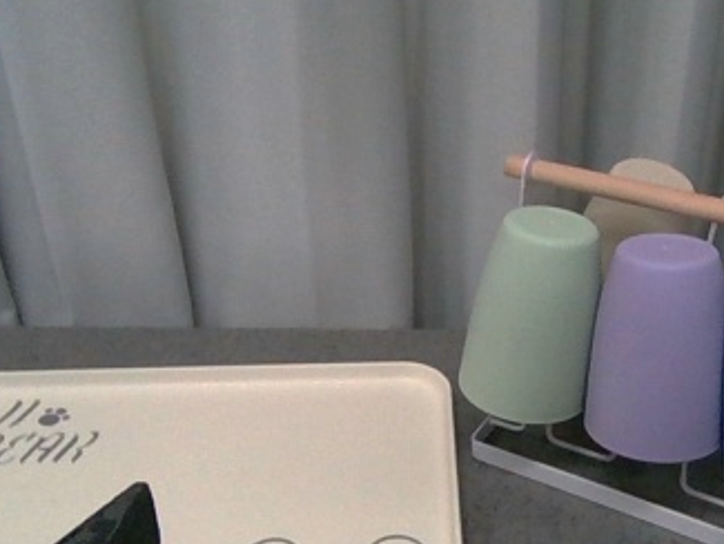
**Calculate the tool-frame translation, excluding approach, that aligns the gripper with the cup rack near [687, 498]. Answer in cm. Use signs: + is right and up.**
[13.7, -28.1]

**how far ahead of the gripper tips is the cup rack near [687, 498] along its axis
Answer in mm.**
311

